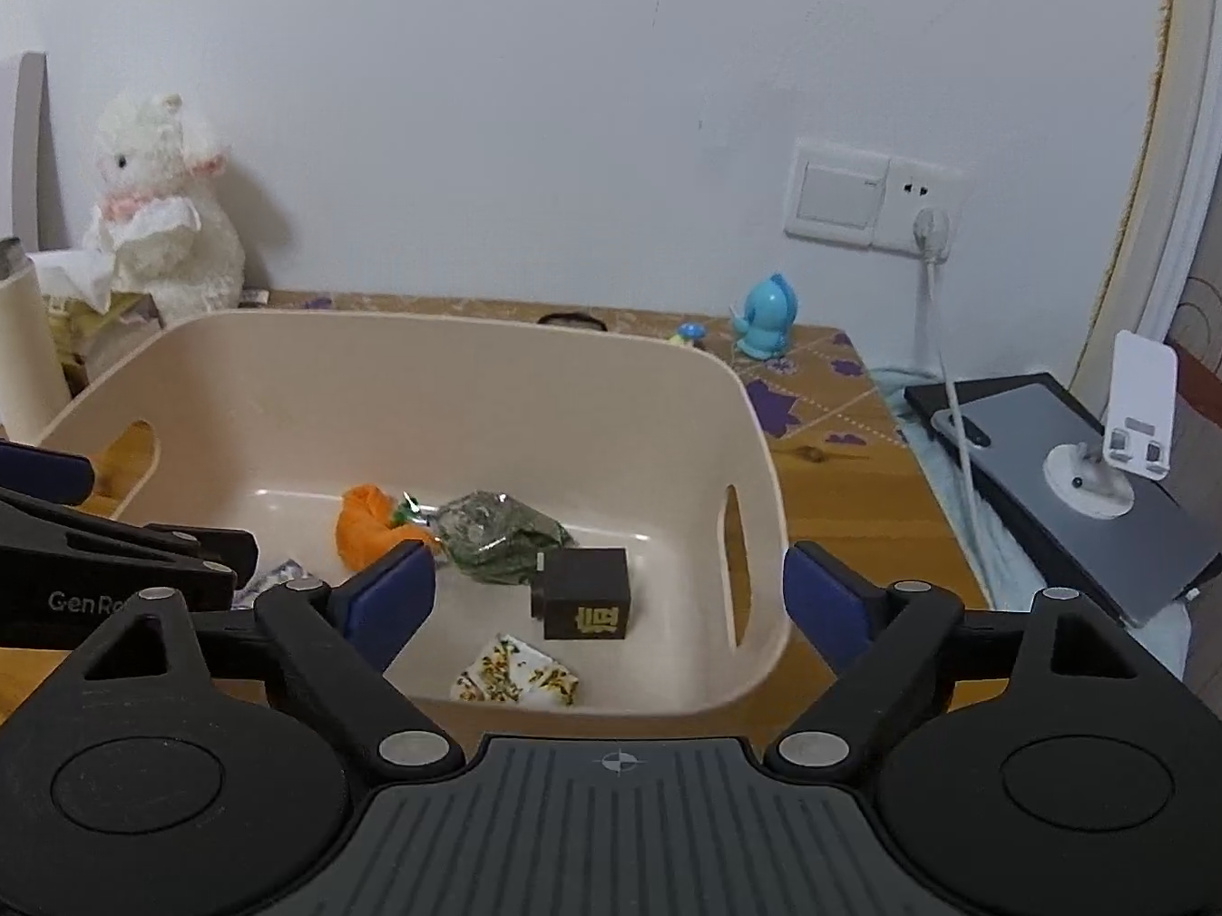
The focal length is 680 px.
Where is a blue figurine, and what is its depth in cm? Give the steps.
Location: (770, 308)
Opposite edges: (753, 357), (776, 273)
Apparent size = √((776 − 753)² + (357 − 273)²) = 87 px
True size ≈ 7.4 cm
Depth = focal length × true size ÷ apparent size = 680 × 7.4 ÷ 87 = 57.8 cm
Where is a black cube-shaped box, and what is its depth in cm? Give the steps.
Location: (579, 587)
Opposite edges: (532, 593), (630, 593)
Apparent size = 630 − 532 = 98 px
True size ≈ 4.4 cm
Depth = focal length × true size ÷ apparent size = 680 × 4.4 ÷ 98 = 30.5 cm
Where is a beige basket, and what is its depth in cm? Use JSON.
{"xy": [630, 439], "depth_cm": 33.9}
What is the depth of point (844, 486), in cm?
43.0
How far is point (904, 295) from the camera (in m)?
0.63
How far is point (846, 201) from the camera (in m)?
0.57
